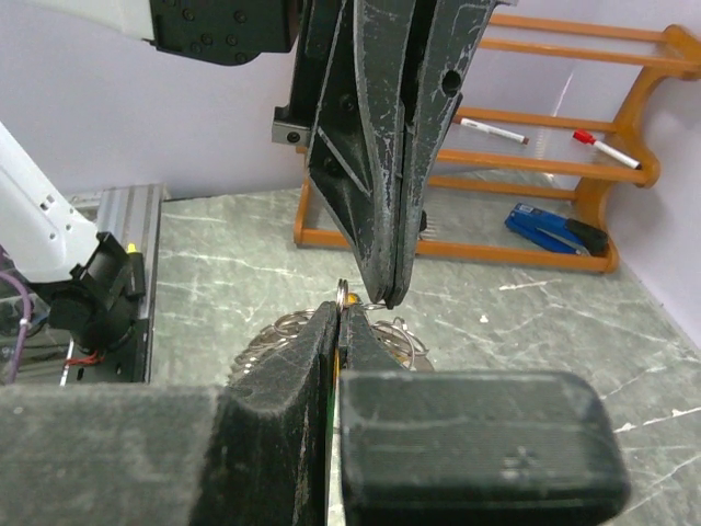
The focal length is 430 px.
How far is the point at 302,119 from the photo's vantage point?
19.8 centimetres

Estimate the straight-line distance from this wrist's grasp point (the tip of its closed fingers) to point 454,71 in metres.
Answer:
0.093

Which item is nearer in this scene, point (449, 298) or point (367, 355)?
point (367, 355)

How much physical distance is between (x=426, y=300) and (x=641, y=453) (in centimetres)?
30.7

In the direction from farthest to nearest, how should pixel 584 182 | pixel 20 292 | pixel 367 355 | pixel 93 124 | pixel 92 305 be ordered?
pixel 584 182, pixel 93 124, pixel 20 292, pixel 92 305, pixel 367 355

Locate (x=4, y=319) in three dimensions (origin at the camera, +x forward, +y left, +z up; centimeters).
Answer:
(54.0, 44.9, -7.5)

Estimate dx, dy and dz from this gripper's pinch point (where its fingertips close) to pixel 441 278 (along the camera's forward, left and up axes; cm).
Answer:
(49.3, -12.7, -1.1)

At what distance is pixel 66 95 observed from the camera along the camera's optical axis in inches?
23.48

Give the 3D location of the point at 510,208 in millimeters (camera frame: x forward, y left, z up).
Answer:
(762, -270, 91)

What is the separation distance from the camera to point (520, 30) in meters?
0.569

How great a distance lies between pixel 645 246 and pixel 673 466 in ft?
1.093

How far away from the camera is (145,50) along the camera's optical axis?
1.896ft

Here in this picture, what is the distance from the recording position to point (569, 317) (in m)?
0.612

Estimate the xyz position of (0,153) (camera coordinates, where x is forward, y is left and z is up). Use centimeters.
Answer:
(33.7, 28.3, 8.4)

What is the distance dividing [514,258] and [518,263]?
2.3 centimetres

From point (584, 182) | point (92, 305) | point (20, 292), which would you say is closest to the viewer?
point (92, 305)

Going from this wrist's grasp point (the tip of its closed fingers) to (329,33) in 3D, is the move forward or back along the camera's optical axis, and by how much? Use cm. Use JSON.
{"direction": "forward", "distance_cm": 2.1}

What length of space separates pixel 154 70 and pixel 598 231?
0.691m

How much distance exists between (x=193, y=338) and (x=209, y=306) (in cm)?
5.1

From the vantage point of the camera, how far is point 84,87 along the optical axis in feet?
1.953

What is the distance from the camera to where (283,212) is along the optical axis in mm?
714

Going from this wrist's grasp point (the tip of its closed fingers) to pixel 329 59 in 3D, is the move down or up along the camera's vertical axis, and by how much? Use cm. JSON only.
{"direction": "up", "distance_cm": 9.4}

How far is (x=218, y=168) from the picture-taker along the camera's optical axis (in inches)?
29.05

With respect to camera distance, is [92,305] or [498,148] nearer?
[92,305]

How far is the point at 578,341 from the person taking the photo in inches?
23.04

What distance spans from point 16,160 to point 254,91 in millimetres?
372

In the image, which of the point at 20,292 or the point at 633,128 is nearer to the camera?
the point at 20,292
